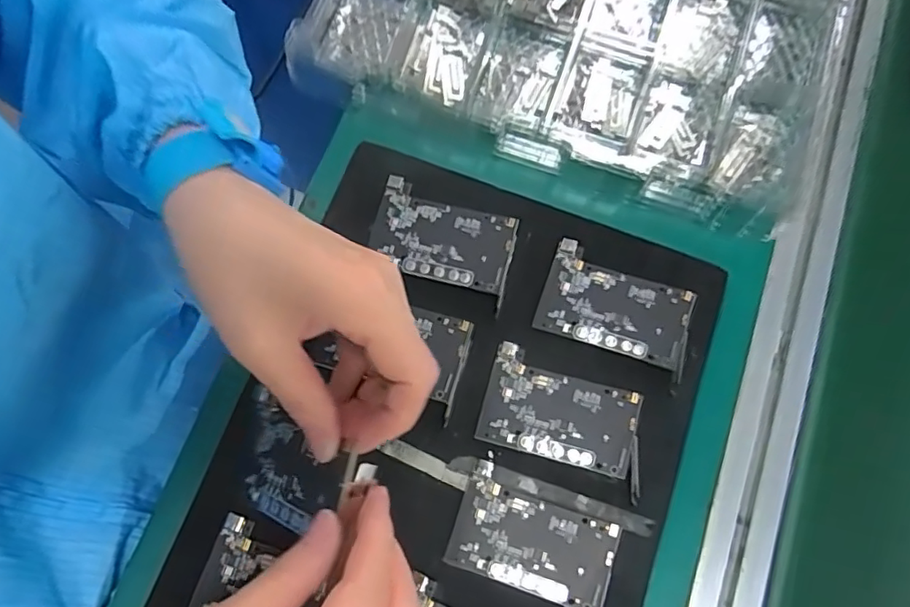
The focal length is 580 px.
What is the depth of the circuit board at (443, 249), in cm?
35.4
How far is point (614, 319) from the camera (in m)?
0.342
